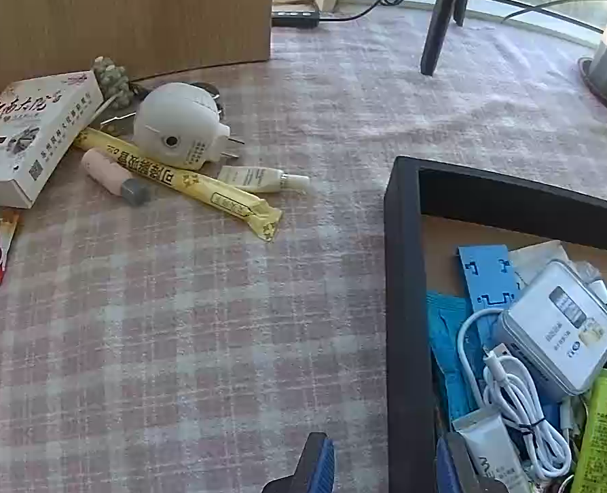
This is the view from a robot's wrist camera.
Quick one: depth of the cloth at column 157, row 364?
About 23.3 cm.
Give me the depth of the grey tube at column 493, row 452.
Maybe 17.8 cm.
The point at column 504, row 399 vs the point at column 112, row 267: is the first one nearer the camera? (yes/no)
yes
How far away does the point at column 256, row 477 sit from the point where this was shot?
Roughly 20.1 cm from the viewpoint.
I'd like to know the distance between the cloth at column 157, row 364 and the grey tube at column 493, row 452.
It comes to 19.8 cm.
